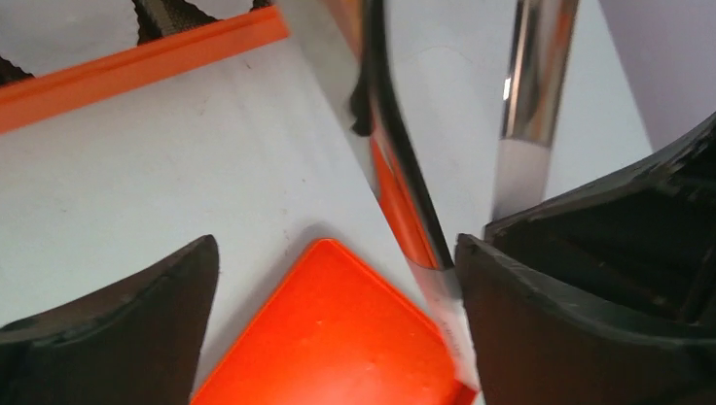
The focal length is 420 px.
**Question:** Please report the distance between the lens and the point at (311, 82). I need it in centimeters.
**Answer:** It's roughly 34.1 cm from the lens.

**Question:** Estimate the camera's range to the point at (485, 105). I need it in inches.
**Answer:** I'd say 16.5 in.

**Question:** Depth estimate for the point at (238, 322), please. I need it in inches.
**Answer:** Roughly 11.9 in from the viewpoint.

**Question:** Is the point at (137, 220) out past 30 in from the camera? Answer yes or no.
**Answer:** No.

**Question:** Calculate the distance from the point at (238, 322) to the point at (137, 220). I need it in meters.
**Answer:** Straight line: 0.101 m.

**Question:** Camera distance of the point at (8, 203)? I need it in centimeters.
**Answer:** 24.8 cm or so.

